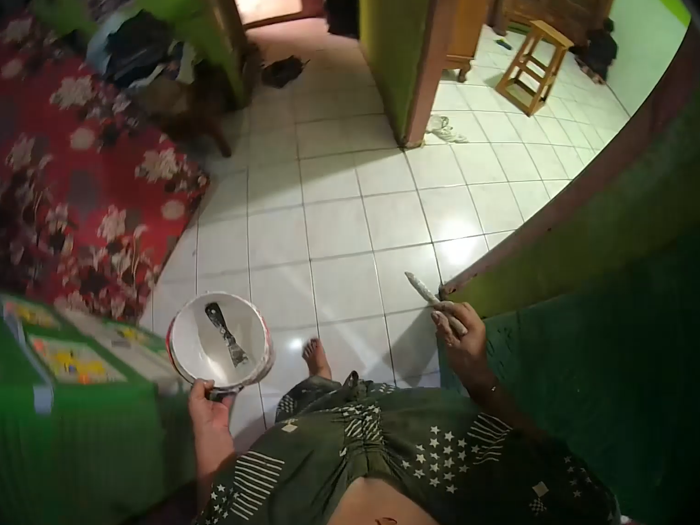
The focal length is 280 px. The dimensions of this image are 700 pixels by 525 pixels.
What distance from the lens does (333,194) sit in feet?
4.494

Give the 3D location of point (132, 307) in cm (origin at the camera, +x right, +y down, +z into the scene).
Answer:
(-103.4, 22.5, 105.5)

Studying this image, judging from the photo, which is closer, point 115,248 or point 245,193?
point 115,248

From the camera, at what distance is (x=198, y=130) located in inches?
51.34

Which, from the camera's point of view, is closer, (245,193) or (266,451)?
(266,451)

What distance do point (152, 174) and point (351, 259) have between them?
1.018 m

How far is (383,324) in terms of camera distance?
1.198 meters

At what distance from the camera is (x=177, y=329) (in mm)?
433

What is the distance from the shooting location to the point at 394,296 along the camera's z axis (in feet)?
4.065

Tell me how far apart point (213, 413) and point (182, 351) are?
14.3 cm

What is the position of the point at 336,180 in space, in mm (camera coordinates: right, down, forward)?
(-65, -414, 1399)

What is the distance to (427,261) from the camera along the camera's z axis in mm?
1287

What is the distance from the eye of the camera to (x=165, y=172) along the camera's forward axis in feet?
3.544

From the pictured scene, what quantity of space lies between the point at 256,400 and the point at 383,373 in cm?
55.8

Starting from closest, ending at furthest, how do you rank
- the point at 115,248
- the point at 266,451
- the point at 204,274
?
the point at 266,451, the point at 115,248, the point at 204,274

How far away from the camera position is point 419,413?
24.8 cm

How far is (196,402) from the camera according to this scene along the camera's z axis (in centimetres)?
35.6

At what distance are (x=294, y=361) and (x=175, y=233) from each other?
854 millimetres

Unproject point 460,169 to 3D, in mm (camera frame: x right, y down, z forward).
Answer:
(610, -500, 1405)

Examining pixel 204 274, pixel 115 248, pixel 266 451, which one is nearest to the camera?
pixel 266 451

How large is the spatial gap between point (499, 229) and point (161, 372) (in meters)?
1.554

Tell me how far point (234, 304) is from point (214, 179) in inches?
41.86
